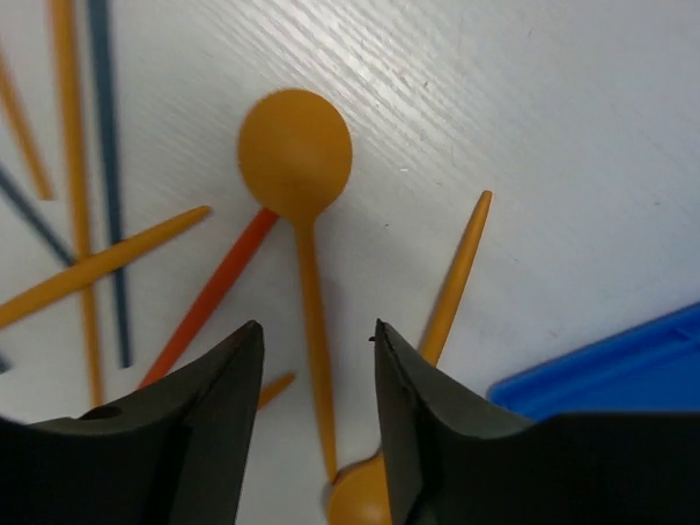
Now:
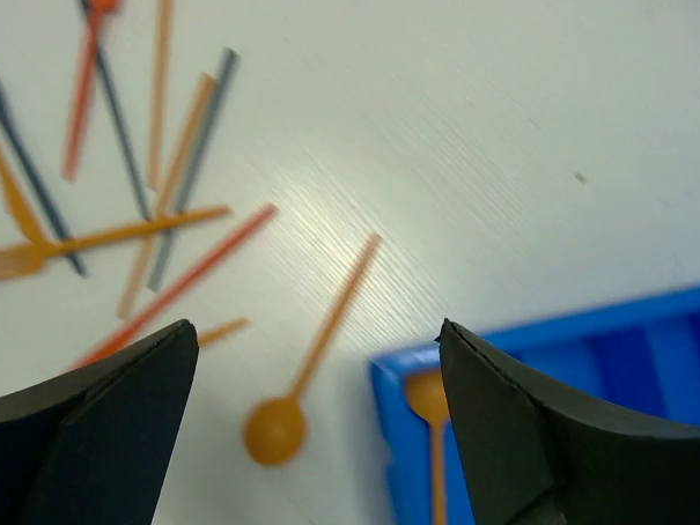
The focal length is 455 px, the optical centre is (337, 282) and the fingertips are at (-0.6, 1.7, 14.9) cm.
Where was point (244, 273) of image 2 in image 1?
[266, 307]
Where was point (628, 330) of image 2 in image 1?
out of view
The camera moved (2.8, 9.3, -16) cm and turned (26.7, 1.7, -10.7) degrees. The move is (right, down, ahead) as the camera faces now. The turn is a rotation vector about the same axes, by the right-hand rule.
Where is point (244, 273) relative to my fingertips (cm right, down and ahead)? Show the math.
Match in image 1: (266, 307)
Lens distortion: small
Without the rotation = (266, 307) rotated by (-26.7, -1.7, 10.7) degrees = (215, 524)
Parallax in y = 524 - 273 = 251 px
Pixels from centre = 524 - 282 = 242 px
Depth = (focal length · move down - pixels from centre · move ahead) / parallax = (455 · 9.3 - 242 · (-16)) / 251 = (4231.5 - (-3872)) / 251 = 8103.5 / 251 = 32.3 cm
Right of the camera = (x - centre x) · depth / focal length = (244 - 337) · 32.3 / 455 = -6.6 cm
Down from the camera = (y - centre y) · depth / focal length = (273 - 282) · 32.3 / 455 = -0.6 cm
From the fingertips = (right, down, depth) - fingertips = (-6.6, -0.6, 32.3) - (-0.6, 1.7, 14.9) = (-6.0, -2.3, 17.4) cm
If I closed now, would that point be between the fingertips? no
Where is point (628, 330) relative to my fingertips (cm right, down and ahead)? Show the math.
Match in image 1: out of view, so can't triangulate
Estimated depth ≈ 28.8 cm
Right of the camera ≈ 18.7 cm
Down from the camera ≈ 3.1 cm
From the fingertips = (right, down, depth) - fingertips = (18.7, 3.1, 28.8) - (-0.6, 1.7, 14.9) = (19.3, 1.4, 13.9) cm
If I closed now, would that point be between the fingertips? no
